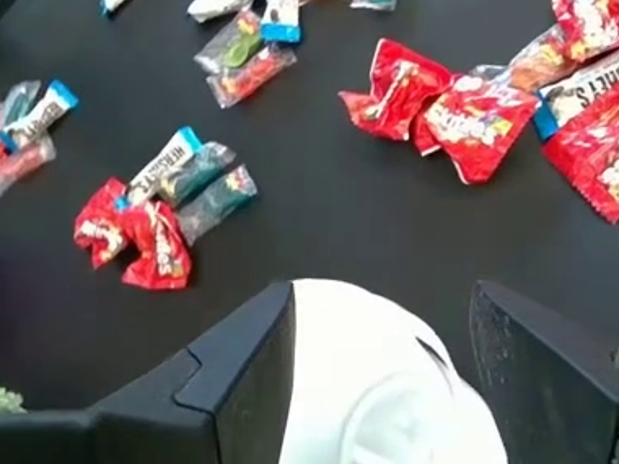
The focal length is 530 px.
(1) How far is it from pixel [429, 443] over to pixel [478, 158], in mm? Answer in a sentence.
Solution: It comes to 177 millimetres.
(2) How far is it from pixel [197, 119] over to pixel [150, 109], in mm? Answer in a sentence.
Solution: It comes to 62 millimetres.
(3) How far is it from pixel [432, 201] over to pixel [541, 380], in mm? Answer in a sentence.
Solution: It comes to 286 millimetres.
(4) How far into the scene is pixel [432, 201], counting from the camera, in mm? Answer in a sentence.
Solution: It's about 353 millimetres away.
(5) Looking at this photo, is pixel [541, 380] farther from the camera than pixel [478, 158]? Yes or no?
Solution: No
(6) Depth reading at pixel [56, 365], in mm? Tell me briefly.
Solution: 465 millimetres from the camera.
(7) Please report the distance between the lens and pixel [150, 109]. I need it in mm. Tell me briefly.
Solution: Approximately 506 millimetres.
(8) Range to pixel [429, 443], in mm? Answer in a sentence.
Solution: The camera is 305 millimetres from pixel [429, 443].
